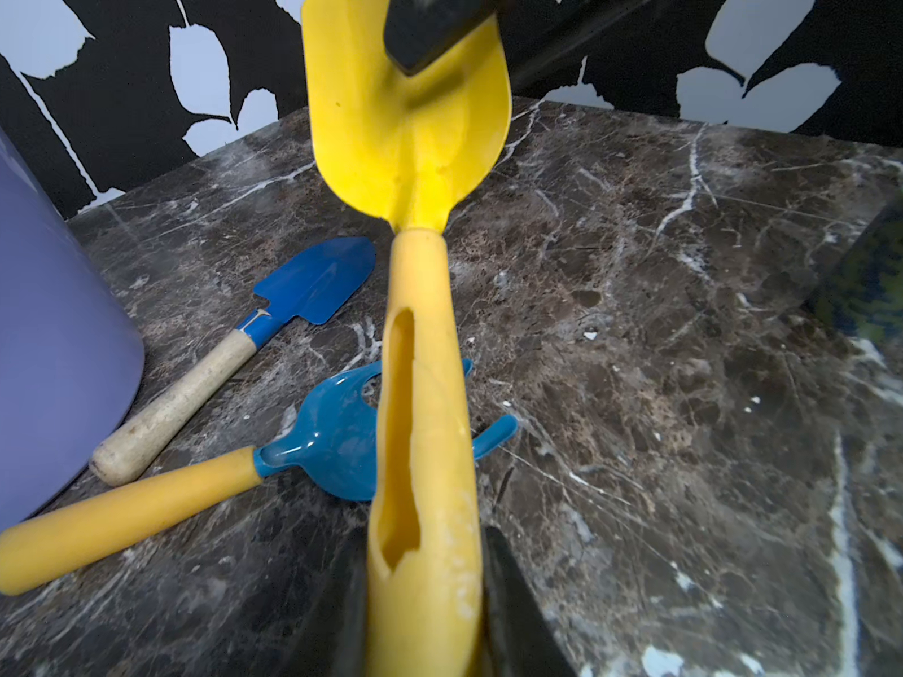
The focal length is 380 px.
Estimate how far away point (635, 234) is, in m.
0.279
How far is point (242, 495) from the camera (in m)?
0.180
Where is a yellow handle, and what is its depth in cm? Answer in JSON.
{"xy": [82, 532], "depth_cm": 15.5}
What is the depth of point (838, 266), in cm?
20.4
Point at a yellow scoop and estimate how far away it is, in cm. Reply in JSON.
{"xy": [410, 137], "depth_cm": 13.2}
